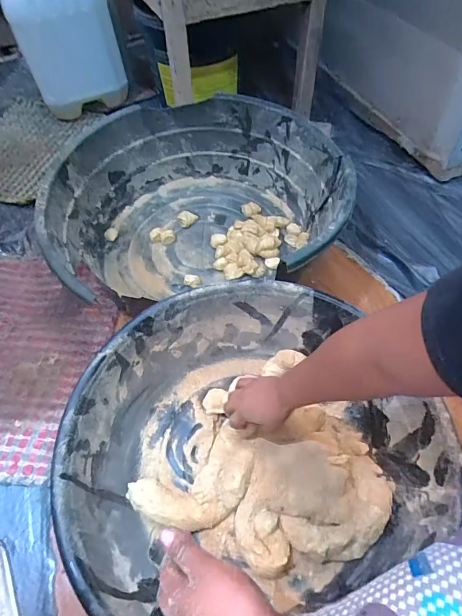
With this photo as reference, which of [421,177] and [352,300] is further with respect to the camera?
[421,177]

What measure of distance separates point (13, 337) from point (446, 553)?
33.57 inches

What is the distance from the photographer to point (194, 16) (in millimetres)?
898

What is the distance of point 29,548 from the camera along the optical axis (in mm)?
632

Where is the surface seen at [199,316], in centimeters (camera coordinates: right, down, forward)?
(-6.0, 1.6, 74.2)

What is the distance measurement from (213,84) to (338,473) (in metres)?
1.11

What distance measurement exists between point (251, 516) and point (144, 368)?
0.999 ft

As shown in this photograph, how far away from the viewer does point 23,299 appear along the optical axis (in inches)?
37.57

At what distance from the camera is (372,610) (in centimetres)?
30.0

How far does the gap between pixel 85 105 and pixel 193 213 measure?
2.111ft

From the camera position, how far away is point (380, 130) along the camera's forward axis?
1211 millimetres

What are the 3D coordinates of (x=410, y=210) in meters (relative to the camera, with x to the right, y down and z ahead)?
(0.467, -0.254, 1.025)

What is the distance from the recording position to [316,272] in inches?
37.00

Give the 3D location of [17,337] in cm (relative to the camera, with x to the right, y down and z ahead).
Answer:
(-46.4, 6.4, 85.3)

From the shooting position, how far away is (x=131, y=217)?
108.1 centimetres

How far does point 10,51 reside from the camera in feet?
5.17

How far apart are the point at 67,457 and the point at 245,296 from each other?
38.9 centimetres

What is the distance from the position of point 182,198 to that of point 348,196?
1.651ft

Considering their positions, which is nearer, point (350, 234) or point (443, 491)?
point (443, 491)

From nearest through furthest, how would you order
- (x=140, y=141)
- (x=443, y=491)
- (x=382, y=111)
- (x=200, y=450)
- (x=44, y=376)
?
(x=443, y=491) < (x=200, y=450) < (x=44, y=376) < (x=140, y=141) < (x=382, y=111)

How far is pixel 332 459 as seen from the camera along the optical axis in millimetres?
659

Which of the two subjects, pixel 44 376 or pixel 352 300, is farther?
pixel 352 300

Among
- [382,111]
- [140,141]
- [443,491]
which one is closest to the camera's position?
[443,491]
